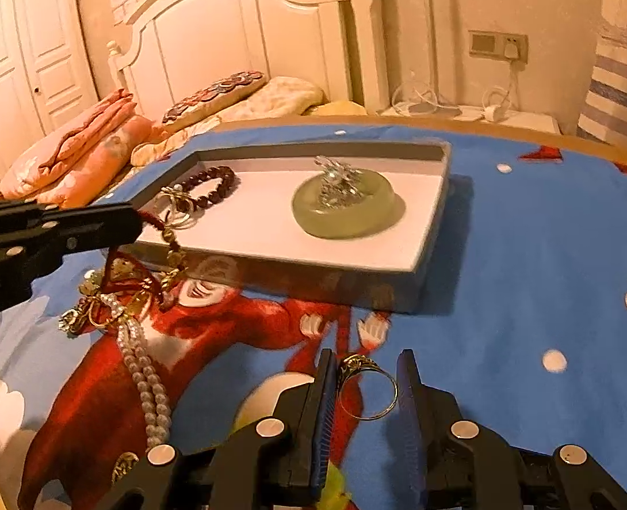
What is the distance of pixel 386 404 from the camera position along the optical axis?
0.147 metres

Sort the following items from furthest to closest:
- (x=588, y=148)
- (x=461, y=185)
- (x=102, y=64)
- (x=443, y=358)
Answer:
1. (x=102, y=64)
2. (x=588, y=148)
3. (x=461, y=185)
4. (x=443, y=358)

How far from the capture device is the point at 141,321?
0.227 m

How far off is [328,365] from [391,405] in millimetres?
59

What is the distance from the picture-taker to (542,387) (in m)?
0.130

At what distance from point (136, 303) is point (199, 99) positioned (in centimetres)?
94.1

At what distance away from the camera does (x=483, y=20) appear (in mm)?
771

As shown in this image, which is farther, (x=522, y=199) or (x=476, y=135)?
(x=476, y=135)

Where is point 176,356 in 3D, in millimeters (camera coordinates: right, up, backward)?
(-84, -58, -196)

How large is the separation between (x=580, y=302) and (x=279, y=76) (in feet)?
4.169

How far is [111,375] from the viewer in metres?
0.191

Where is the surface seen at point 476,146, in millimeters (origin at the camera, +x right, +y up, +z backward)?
(169, 118, -336)

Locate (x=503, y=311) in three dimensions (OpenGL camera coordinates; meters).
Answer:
(0.102, -0.030, -0.171)

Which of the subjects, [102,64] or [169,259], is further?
[102,64]

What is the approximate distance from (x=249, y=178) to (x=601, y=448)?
0.370 meters

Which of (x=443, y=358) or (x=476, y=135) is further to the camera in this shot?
(x=476, y=135)

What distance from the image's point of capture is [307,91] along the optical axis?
1.092 meters

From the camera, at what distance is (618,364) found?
0.123 meters

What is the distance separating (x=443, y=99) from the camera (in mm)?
990

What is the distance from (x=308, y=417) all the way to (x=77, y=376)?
0.205 m

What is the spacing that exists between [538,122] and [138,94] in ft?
6.138

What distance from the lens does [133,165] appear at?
3.800ft

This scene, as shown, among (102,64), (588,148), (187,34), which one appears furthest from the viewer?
(102,64)
